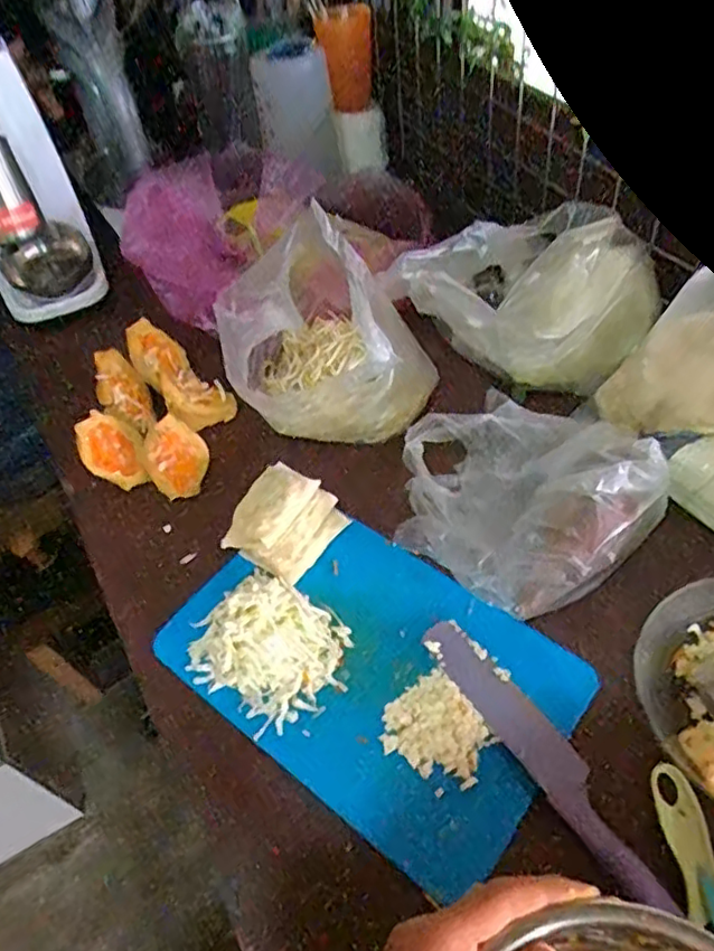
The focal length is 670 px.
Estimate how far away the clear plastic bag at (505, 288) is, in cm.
61.2
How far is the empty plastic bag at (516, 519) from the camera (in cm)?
53.9
